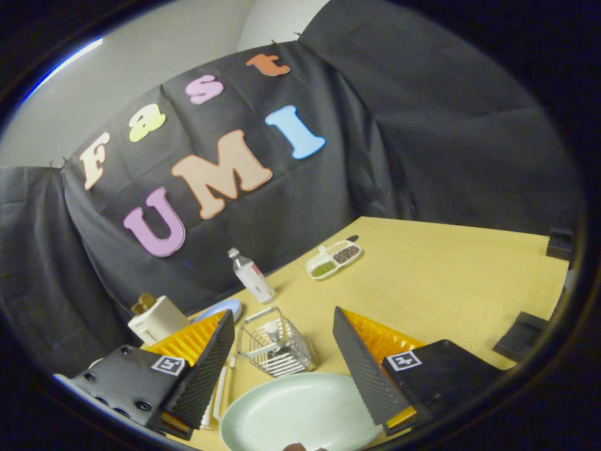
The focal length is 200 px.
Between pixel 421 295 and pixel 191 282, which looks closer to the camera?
pixel 421 295

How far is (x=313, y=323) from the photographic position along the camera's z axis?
0.35 metres

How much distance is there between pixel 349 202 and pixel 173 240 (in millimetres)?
829

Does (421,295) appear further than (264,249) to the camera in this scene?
No

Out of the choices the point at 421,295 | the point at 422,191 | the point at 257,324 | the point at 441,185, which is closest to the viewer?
the point at 421,295

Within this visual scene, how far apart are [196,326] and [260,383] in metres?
0.24

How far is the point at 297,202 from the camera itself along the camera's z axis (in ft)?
2.94

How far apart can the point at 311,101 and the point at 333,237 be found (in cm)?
75.9

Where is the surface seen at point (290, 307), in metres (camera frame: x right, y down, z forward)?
(-0.021, 0.225, 0.457)

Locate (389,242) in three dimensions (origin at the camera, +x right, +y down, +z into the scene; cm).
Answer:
(25.7, 5.2, 55.0)

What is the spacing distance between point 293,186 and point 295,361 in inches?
30.95

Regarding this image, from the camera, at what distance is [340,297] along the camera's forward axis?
1.306 feet

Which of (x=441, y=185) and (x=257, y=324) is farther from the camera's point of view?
(x=441, y=185)

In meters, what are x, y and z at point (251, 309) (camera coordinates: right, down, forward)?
(-0.144, 0.285, 0.551)

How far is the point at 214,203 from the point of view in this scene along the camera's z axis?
2.786ft

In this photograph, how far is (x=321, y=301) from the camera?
0.42 m

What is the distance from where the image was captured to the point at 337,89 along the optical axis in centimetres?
79.0

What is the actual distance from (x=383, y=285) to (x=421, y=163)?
693mm

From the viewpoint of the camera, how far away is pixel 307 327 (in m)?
0.34

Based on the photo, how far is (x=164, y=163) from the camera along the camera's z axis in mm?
779

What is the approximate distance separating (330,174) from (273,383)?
2.766 feet

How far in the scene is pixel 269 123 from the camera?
2.740 feet

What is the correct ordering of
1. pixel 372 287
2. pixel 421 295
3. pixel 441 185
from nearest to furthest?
pixel 421 295 < pixel 372 287 < pixel 441 185
